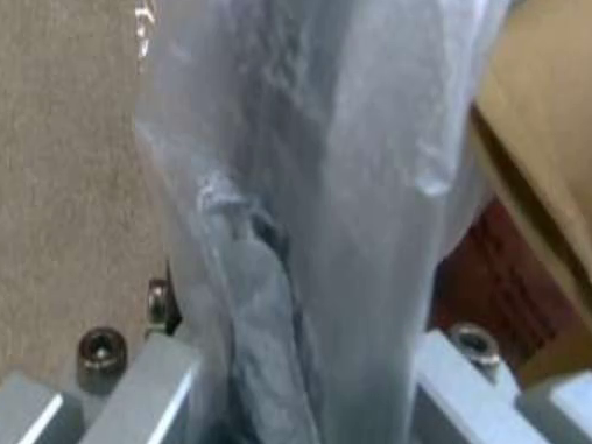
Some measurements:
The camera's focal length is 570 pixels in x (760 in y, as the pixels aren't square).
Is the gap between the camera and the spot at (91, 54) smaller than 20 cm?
No

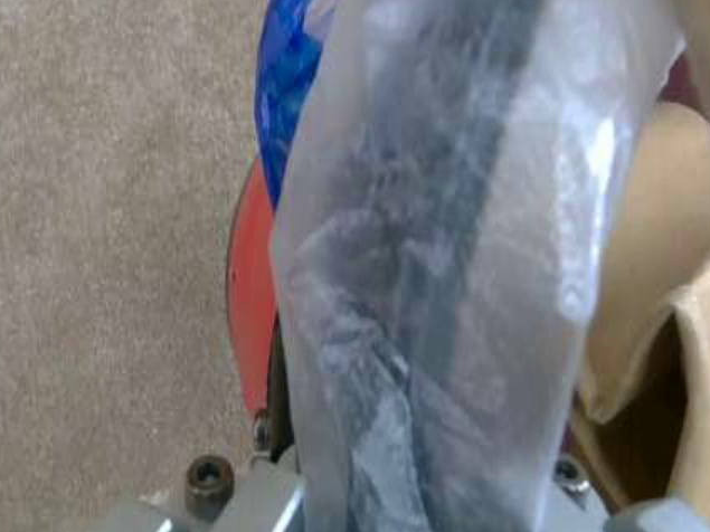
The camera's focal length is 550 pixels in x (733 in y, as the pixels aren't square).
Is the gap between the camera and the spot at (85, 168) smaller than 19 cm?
No

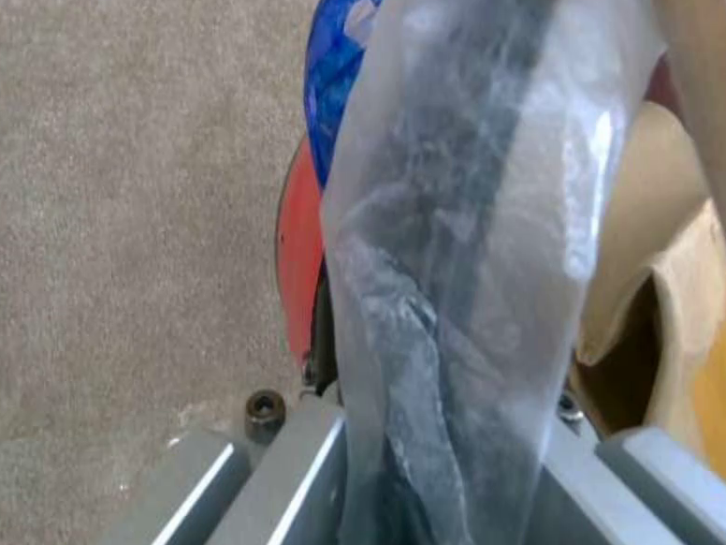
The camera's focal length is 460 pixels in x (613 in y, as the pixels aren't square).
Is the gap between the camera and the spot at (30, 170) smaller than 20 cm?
No

